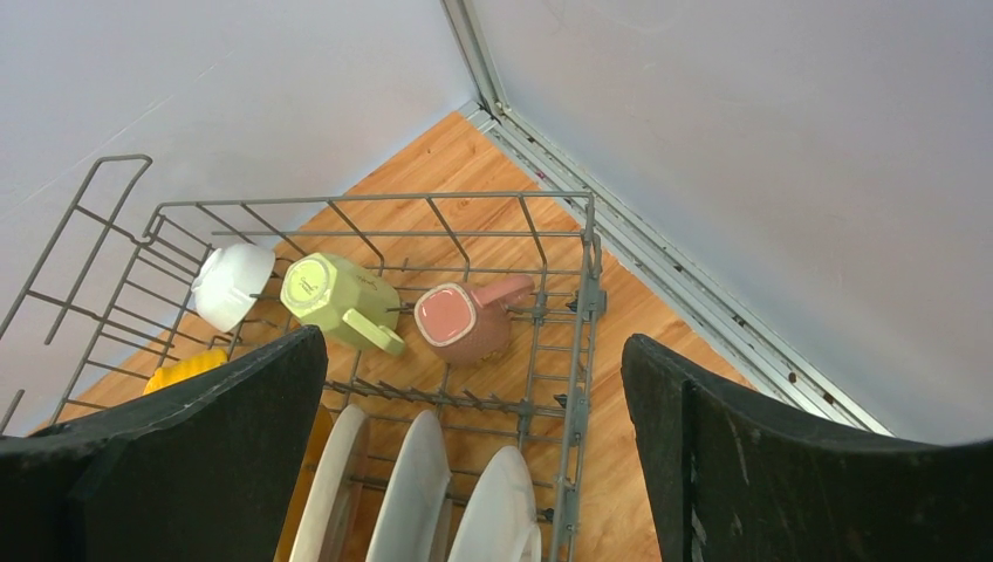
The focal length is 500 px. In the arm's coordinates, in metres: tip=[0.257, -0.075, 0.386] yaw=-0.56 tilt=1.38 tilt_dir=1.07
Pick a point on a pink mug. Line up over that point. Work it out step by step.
Pink mug: at (468, 320)
Where the gripper would land: (599, 482)
Gap right in the picture ~ -0.081 m
Gap up in the picture ~ 0.113 m
Picture right, in the arm's axes = (cos(yaw), sin(yaw)) = (cos(-0.56), sin(-0.56)) = (0.847, -0.531)
Picture up, in the arm's axes = (-sin(yaw), cos(yaw)) = (0.531, 0.847)
Move = gap right * picture right + gap up * picture up = -0.081 * (0.847, -0.531) + 0.113 * (0.531, 0.847) = (-0.009, 0.139) m
Target = tip + move = (0.257, -0.075) + (-0.009, 0.139) = (0.248, 0.064) m
Length of the move = sqrt((-0.009)**2 + 0.139**2) = 0.139 m
Lined up to begin with (within 0.02 m)? 0.139 >= 0.02, so no
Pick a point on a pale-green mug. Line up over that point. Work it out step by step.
Pale-green mug: at (341, 302)
Where the gripper would land: (599, 482)
Gap right in the picture ~ -0.209 m
Gap up in the picture ~ 0.147 m
Picture right, in the arm's axes = (cos(yaw), sin(yaw)) = (cos(-0.56), sin(-0.56)) = (0.847, -0.531)
Picture up, in the arm's axes = (-sin(yaw), cos(yaw)) = (0.531, 0.847)
Move = gap right * picture right + gap up * picture up = -0.209 * (0.847, -0.531) + 0.147 * (0.531, 0.847) = (-0.099, 0.235) m
Target = tip + move = (0.257, -0.075) + (-0.099, 0.235) = (0.158, 0.160) m
Length of the move = sqrt((-0.099)**2 + 0.235**2) = 0.255 m
Lined up to begin with (within 0.02 m)? 0.255 >= 0.02, so no
